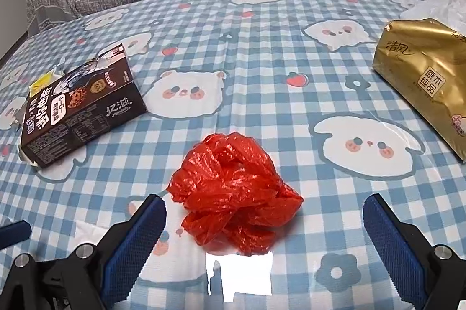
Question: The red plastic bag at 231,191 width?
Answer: ~8.1 cm

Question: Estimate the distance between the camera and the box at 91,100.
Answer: ~20.7 cm

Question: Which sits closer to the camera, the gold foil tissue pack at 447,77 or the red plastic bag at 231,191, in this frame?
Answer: the red plastic bag

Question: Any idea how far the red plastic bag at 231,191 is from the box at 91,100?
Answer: ~17.4 cm

